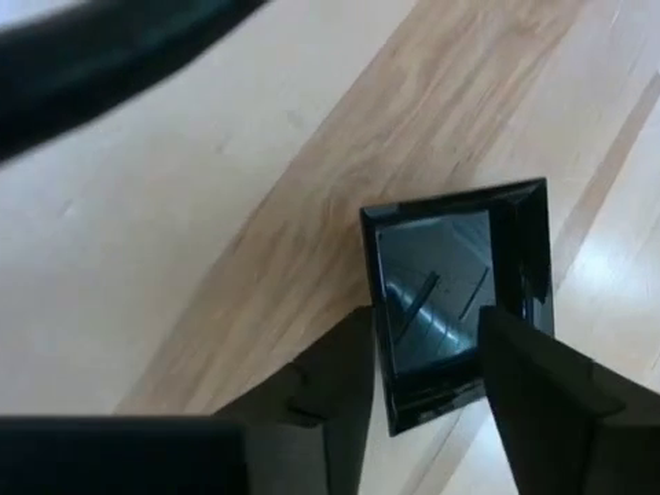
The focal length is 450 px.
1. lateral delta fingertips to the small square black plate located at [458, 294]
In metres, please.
0.010 right
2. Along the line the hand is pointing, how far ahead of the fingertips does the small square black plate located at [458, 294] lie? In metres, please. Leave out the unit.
0.023
